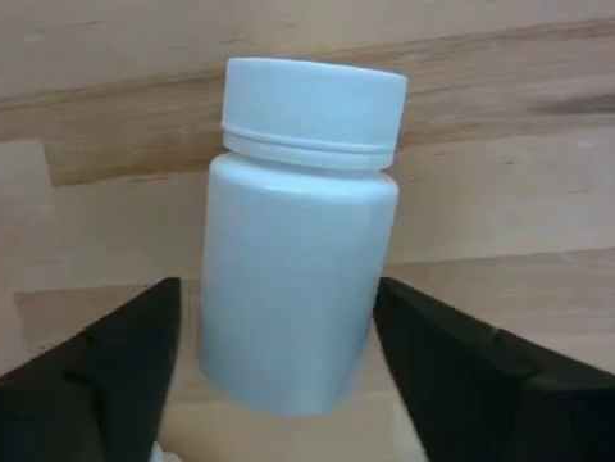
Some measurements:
| the bottle at (303, 194) real width | 3.7 centimeters |
| the bottle at (303, 194) length | 6.8 centimeters |
| the bottle at (303, 194) range from camera | 7.4 centimeters |
